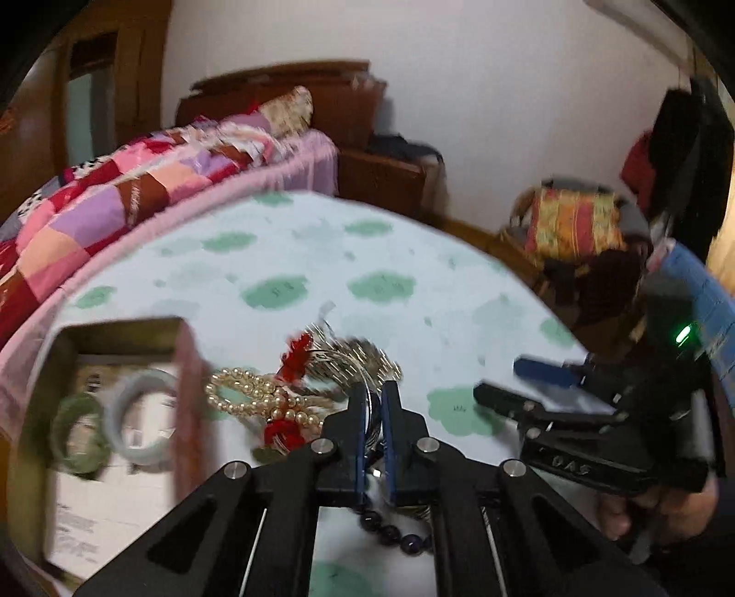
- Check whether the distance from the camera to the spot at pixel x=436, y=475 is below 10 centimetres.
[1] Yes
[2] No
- 1
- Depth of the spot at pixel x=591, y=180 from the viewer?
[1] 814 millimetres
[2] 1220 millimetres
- 2
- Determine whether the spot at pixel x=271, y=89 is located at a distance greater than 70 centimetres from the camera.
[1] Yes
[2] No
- 1
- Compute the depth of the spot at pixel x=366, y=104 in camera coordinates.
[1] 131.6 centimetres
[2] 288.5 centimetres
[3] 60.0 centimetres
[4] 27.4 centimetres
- 1
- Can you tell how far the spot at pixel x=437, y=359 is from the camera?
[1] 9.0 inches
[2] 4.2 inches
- 1
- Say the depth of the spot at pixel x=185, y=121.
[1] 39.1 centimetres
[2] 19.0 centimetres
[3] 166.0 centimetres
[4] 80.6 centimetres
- 3
